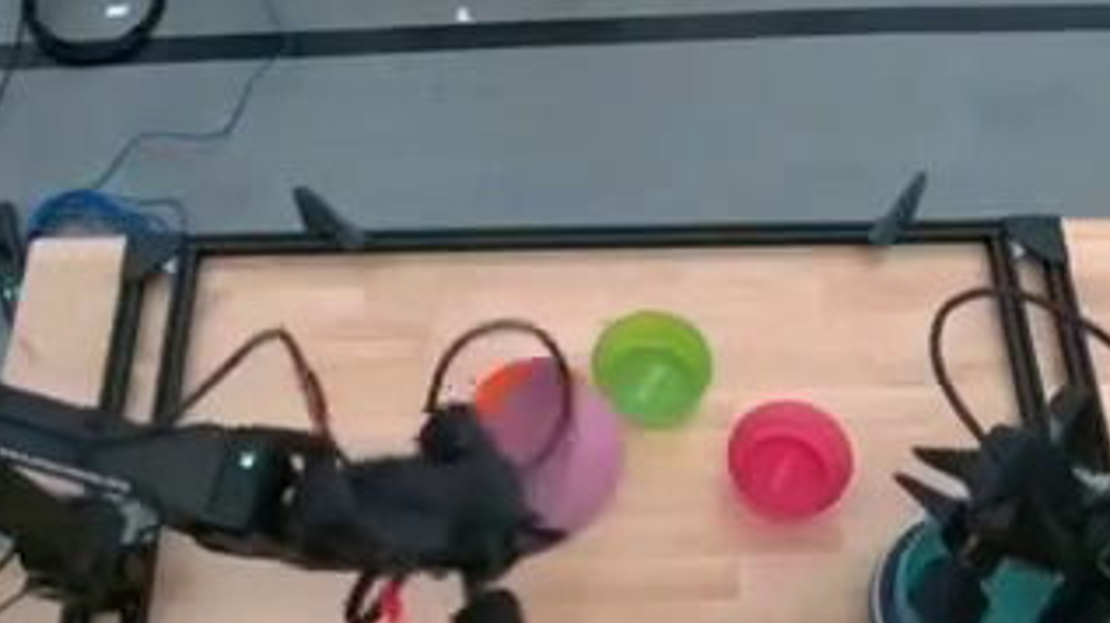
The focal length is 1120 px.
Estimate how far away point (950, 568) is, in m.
0.69
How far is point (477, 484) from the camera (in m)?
0.73
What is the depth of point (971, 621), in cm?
70.5
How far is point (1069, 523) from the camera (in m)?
0.67
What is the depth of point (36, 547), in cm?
88.0
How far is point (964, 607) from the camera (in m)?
0.69
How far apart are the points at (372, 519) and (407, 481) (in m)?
0.03
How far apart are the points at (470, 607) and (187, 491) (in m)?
0.20
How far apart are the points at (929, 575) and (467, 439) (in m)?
0.31
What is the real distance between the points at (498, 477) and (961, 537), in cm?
29.9
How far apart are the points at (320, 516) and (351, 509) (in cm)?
4.2
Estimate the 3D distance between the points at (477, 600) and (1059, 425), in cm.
39.2
